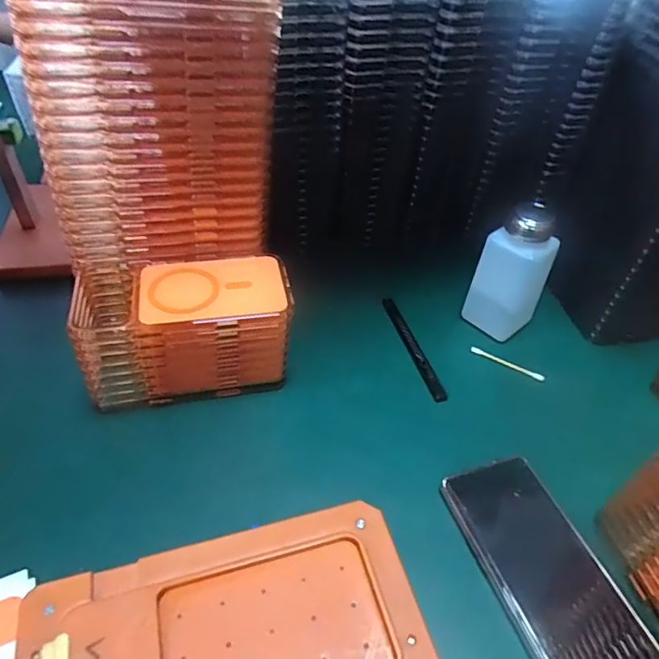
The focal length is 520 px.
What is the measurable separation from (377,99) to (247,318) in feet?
0.848

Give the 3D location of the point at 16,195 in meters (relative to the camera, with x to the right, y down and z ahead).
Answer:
(-0.355, -0.152, 0.593)

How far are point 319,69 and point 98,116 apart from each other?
196 millimetres

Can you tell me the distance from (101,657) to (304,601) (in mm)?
101

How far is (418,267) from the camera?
0.635 metres

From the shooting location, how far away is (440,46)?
479mm

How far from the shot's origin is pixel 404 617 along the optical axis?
0.275 meters

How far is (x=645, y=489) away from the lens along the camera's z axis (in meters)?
0.350

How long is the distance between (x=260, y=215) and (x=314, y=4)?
171mm

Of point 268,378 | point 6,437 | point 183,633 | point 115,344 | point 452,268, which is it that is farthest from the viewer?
point 452,268

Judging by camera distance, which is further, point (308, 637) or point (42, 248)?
point (42, 248)

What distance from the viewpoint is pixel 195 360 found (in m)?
0.418

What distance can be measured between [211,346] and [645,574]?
341 millimetres

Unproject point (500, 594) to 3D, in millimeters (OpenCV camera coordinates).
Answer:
(115, 177, 350)

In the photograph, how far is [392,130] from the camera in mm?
531

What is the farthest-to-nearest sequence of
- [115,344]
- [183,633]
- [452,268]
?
[452,268] → [115,344] → [183,633]

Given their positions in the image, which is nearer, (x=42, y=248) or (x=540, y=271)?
(x=540, y=271)

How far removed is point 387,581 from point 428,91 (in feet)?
1.429

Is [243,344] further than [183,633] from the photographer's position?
Yes

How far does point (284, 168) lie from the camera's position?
1.689 ft

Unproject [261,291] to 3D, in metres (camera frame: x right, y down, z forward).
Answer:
(-0.058, -0.032, 0.442)

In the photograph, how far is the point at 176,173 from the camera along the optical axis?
411mm

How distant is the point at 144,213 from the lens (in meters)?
0.426
